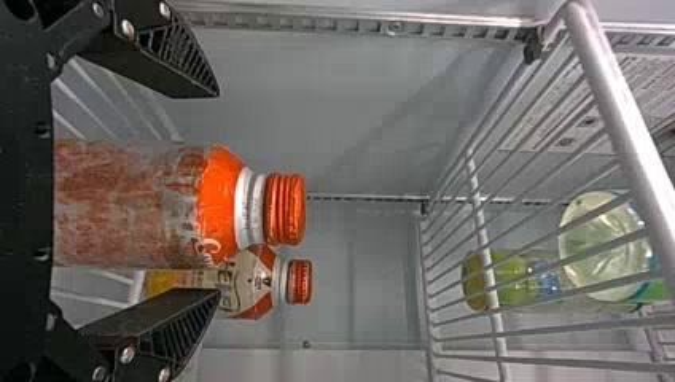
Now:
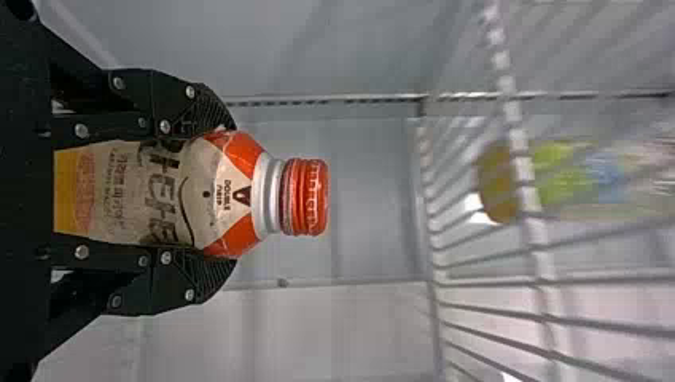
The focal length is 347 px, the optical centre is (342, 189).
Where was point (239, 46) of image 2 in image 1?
[292, 164]
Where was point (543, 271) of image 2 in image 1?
[502, 351]
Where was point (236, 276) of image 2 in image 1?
[268, 336]
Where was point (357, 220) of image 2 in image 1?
[370, 294]
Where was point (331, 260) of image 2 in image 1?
[348, 327]
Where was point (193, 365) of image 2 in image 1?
out of view
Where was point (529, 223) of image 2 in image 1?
[494, 316]
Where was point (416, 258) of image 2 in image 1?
[417, 330]
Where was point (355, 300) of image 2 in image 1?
[366, 363]
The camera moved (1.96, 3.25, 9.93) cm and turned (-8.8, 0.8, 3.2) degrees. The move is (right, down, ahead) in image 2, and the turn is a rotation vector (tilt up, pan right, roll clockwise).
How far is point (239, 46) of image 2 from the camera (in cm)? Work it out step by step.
Same point in image 1: (292, 164)
Lens distortion: small
With the camera's turn undone = (292, 164) rotated by (8.8, -0.8, -3.2) degrees = (283, 112)
Shift in y = 112 - 46 = 66 px
Pixels from centre = 112 - 189 = -77 px
Depth = (focal length × move down - pixels from centre × move ahead) / shift = (347 × 3.25 - (-77) × 9.93) / 66 = (1127.75 - (-764.61)) / 66 = 1892.36 / 66 = 28.7 cm
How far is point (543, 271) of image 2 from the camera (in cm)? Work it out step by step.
Same point in image 1: (502, 351)
Lens distortion: small
With the camera's turn undone = (502, 351) rotated by (8.8, -0.8, -3.2) degrees = (494, 281)
Shift in x = 494 - 543 = -49 px
Pixels from centre = 494 - 342 = 152 px
Depth = (focal length × move right - pixels from centre × move ahead) / shift = (347 × 1.96 - 152 × 9.93) / (-49) = (680.12 - 1509.36) / (-49) = -829.24 / (-49) = 16.9 cm
